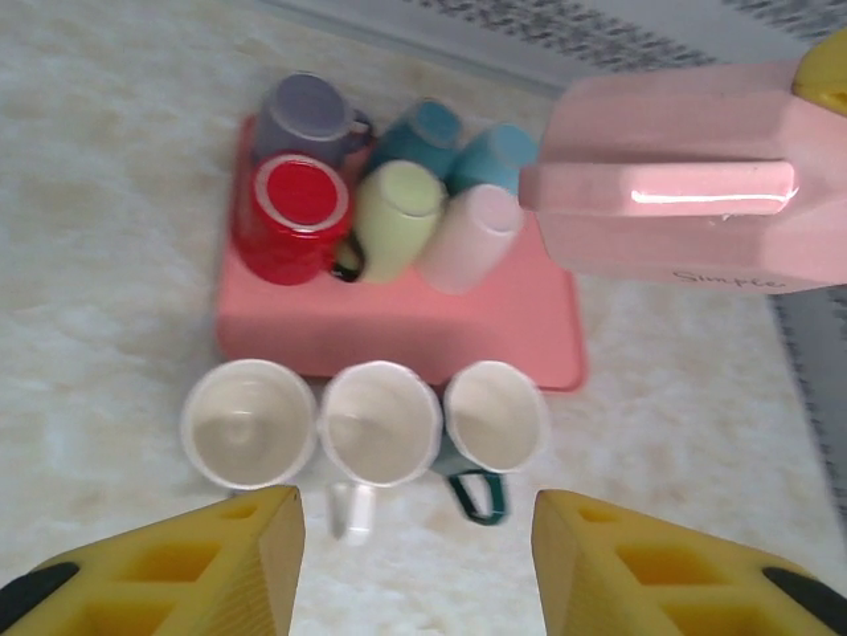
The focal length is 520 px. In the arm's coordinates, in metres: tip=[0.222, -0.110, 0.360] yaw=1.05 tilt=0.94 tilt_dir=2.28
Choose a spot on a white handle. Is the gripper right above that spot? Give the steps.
White handle: pixel (351, 500)
Spot straight below the gripper: (218, 535)
Gap right in the picture: about 0.068 m
Gap up in the picture: about 0.022 m
Picture right, in the arm's axes = (cos(yaw), sin(yaw)) = (cos(1.05), sin(1.05)) = (0.498, 0.867)
Picture up, in the arm's axes = (-sin(yaw), cos(yaw)) = (-0.867, 0.498)
Move = gap right * picture right + gap up * picture up = 0.068 * (0.498, 0.867) + 0.022 * (-0.867, 0.498) = (0.015, 0.070) m
Goal = tip + move = (0.222, -0.110) + (0.015, 0.070) = (0.237, -0.040) m
Length of the move = sqrt(0.015^2 + 0.070^2) = 0.072 m
Lined up (within 0.02 m)? 0.072 >= 0.02, so no
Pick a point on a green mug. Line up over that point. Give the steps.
Green mug: pixel (492, 404)
Spot straight below the gripper: (218, 535)
Gap right in the picture: about 0.186 m
Gap up in the picture: about 0.101 m
Picture right, in the arm's axes = (cos(yaw), sin(yaw)) = (cos(1.05), sin(1.05)) = (0.498, 0.867)
Picture up, in the arm's axes = (-sin(yaw), cos(yaw)) = (-0.867, 0.498)
Move = gap right * picture right + gap up * picture up = 0.186 * (0.498, 0.867) + 0.101 * (-0.867, 0.498) = (0.005, 0.212) m
Goal = tip + move = (0.222, -0.110) + (0.005, 0.212) = (0.227, 0.102) m
Length of the move = sqrt(0.005^2 + 0.212^2) = 0.212 m
Lined up already (within 0.02 m)? 0.212 >= 0.02, so no
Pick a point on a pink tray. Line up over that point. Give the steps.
Pink tray: pixel (319, 327)
Spot straight below the gripper: (218, 535)
Gap right in the picture: about 0.061 m
Gap up in the picture: about 0.175 m
Picture right, in the arm's axes = (cos(yaw), sin(yaw)) = (cos(1.05), sin(1.05)) = (0.498, 0.867)
Picture up, in the arm's axes = (-sin(yaw), cos(yaw)) = (-0.867, 0.498)
Move = gap right * picture right + gap up * picture up = 0.061 * (0.498, 0.867) + 0.175 * (-0.867, 0.498) = (-0.121, 0.140) m
Goal = tip + move = (0.222, -0.110) + (-0.121, 0.140) = (0.101, 0.030) m
Length of the move = sqrt((-0.121)^2 + 0.140^2) = 0.185 m
Lined up already (within 0.02 m)? 0.185 >= 0.02, so no
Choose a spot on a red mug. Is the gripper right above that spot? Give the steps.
Red mug: pixel (295, 211)
Spot straight below the gripper: (218, 535)
Gap right in the picture: about 0.013 m
Gap up in the picture: about 0.232 m
Picture right, in the arm's axes = (cos(yaw), sin(yaw)) = (cos(1.05), sin(1.05)) = (0.498, 0.867)
Picture up, in the arm's axes = (-sin(yaw), cos(yaw)) = (-0.867, 0.498)
Move = gap right * picture right + gap up * picture up = 0.013 * (0.498, 0.867) + 0.232 * (-0.867, 0.498) = (-0.195, 0.127) m
Goal = tip + move = (0.222, -0.110) + (-0.195, 0.127) = (0.027, 0.017) m
Length of the move = sqrt((-0.195)^2 + 0.127^2) = 0.233 m
Lined up (within 0.02 m)? 0.233 >= 0.02, so no
